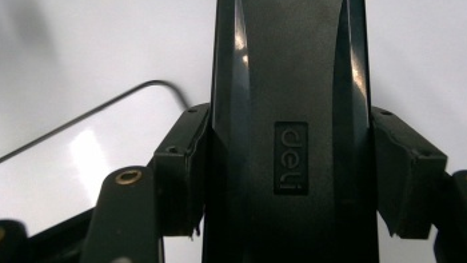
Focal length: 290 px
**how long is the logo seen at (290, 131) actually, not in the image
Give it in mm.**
18mm

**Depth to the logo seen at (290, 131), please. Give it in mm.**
77mm

